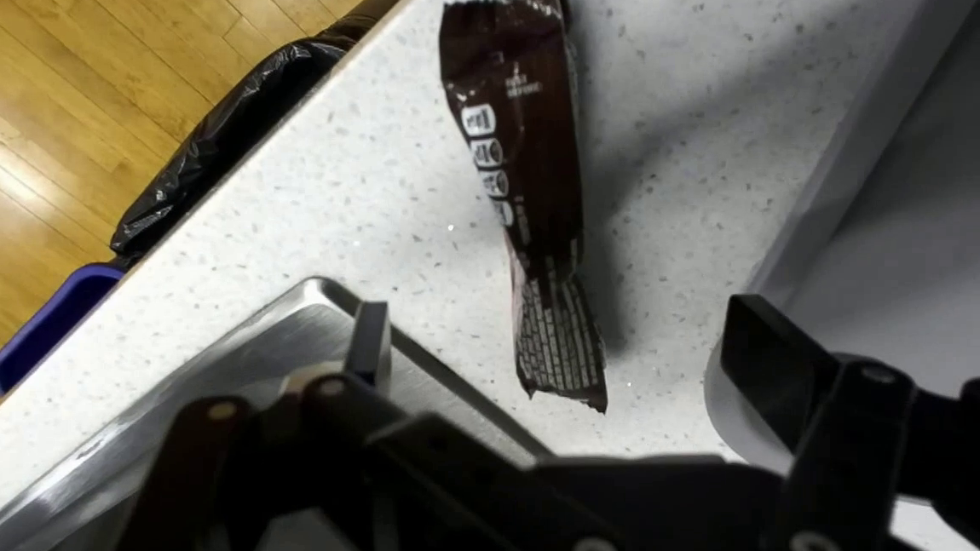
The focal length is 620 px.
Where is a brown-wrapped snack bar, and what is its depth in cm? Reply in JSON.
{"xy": [508, 82], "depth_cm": 14.6}
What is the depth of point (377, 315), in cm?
14.7
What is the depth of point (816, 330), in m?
0.206
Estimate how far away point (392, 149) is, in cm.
18.9
